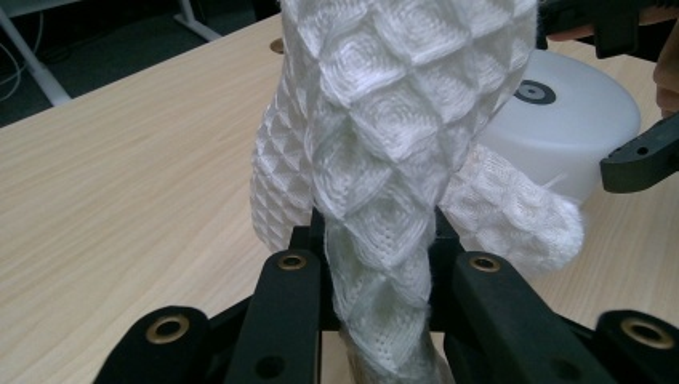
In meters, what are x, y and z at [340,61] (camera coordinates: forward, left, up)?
(0.061, 0.000, 0.023)

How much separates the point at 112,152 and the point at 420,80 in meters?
0.322

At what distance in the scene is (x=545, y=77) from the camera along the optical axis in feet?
0.514

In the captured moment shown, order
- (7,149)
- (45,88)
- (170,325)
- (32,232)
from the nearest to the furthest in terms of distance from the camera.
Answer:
(170,325), (32,232), (7,149), (45,88)

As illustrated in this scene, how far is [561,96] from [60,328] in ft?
0.948

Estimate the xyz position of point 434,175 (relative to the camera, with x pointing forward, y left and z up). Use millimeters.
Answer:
(66, -18, 3)

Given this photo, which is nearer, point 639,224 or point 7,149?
point 639,224

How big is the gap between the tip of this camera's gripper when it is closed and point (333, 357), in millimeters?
114

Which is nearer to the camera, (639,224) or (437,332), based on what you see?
(437,332)

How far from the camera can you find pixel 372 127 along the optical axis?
0.202ft

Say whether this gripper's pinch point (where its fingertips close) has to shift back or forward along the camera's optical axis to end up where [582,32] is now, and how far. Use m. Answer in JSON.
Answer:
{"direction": "forward", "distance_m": 0.069}

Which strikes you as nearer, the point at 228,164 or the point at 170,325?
the point at 170,325

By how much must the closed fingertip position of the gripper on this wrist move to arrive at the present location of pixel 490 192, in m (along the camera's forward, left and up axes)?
(-0.003, -0.039, 0.007)

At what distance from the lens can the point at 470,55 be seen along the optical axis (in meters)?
0.063

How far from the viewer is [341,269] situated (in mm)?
72

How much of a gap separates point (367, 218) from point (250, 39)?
17.72 inches

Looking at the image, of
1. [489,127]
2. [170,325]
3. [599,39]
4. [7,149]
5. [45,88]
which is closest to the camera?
[170,325]

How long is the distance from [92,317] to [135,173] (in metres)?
0.122

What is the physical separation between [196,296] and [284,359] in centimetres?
18.8

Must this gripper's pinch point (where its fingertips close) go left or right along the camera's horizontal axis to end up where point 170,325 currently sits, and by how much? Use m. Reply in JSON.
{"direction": "left", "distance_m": 0.039}

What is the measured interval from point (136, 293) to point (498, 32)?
9.32 inches

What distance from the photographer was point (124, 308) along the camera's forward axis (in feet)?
0.687

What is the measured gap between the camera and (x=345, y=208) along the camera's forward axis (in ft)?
0.215

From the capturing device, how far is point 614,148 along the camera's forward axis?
12.9cm

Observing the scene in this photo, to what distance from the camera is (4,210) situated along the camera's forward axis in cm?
26.0

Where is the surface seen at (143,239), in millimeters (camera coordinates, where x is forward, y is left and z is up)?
(242, 138, -33)

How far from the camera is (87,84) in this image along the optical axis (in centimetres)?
155.7
